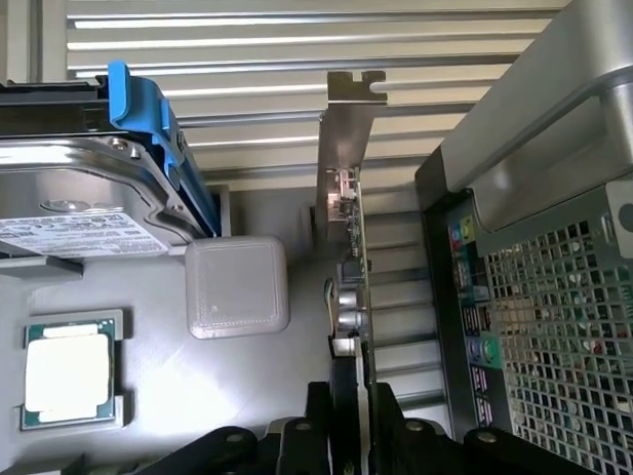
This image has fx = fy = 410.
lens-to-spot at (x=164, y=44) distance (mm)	291
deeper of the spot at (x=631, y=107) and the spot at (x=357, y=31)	spot at (x=357, y=31)
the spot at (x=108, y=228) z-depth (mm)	173
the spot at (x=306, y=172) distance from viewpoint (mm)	280
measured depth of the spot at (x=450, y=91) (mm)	306
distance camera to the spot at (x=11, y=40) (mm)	277
